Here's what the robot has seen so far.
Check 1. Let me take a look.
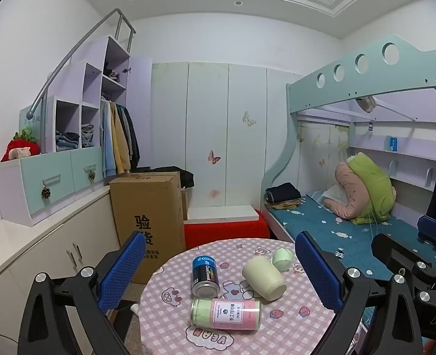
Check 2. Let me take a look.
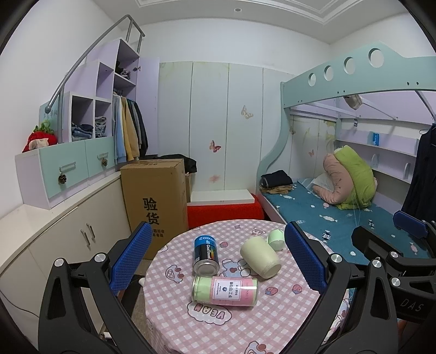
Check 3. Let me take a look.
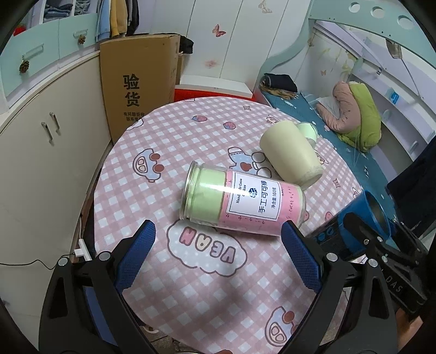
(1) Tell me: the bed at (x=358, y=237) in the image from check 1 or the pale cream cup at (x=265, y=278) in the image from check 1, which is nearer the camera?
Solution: The closer one is the pale cream cup.
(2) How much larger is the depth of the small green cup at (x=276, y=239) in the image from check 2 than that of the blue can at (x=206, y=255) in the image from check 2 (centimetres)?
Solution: I'd say 7.9 cm.
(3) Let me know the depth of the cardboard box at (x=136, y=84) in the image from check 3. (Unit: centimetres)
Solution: Its depth is about 78.5 cm.
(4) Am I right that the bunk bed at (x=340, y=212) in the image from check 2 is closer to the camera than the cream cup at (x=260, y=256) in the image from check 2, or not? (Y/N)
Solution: N
